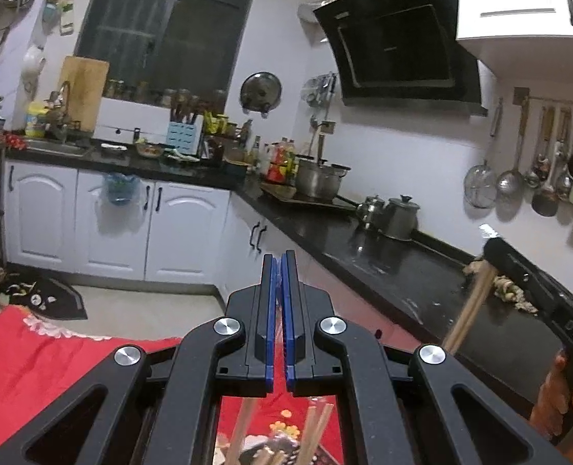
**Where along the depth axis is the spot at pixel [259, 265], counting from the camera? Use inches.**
52.3

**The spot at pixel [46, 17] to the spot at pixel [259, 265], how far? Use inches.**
75.4

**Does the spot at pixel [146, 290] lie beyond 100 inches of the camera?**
nope

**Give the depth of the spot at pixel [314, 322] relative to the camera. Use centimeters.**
8.5

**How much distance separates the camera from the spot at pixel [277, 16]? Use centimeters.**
191.1

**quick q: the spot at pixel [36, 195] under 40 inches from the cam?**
nope

